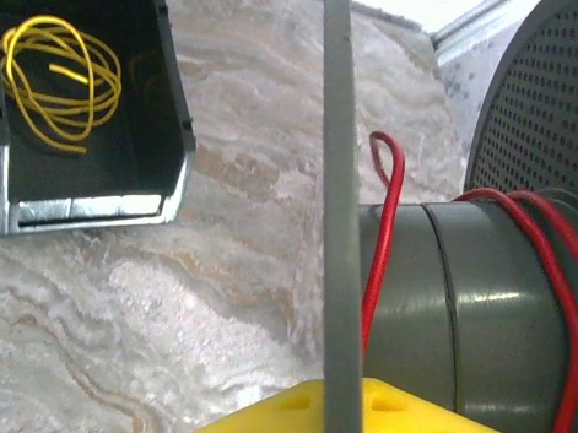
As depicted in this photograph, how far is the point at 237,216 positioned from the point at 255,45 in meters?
0.19

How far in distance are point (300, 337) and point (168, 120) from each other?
22.6cm

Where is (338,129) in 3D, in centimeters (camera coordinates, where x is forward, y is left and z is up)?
(6.3, -0.6, 1.1)

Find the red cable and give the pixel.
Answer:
[571, 299]

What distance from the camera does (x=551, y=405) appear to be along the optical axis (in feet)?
0.36

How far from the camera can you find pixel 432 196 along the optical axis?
25.11 inches

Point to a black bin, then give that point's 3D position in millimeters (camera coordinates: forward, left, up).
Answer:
[167, 114], at (350, 85, 72)

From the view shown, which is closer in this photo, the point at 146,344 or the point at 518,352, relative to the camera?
the point at 518,352

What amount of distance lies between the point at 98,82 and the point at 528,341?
1.155ft

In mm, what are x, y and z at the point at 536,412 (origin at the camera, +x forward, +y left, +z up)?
(109, -59, -47)

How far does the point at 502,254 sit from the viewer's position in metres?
0.12

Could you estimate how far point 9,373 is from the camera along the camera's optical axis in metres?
0.31

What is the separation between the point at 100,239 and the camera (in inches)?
14.35

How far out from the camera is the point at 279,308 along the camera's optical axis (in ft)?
1.45

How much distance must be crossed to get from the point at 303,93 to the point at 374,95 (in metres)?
0.13

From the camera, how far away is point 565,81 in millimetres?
129

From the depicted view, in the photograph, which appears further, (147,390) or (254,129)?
(254,129)

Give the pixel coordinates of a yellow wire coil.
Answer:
[57,77]

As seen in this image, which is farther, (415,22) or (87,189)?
(415,22)

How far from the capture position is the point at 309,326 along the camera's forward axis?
457 millimetres
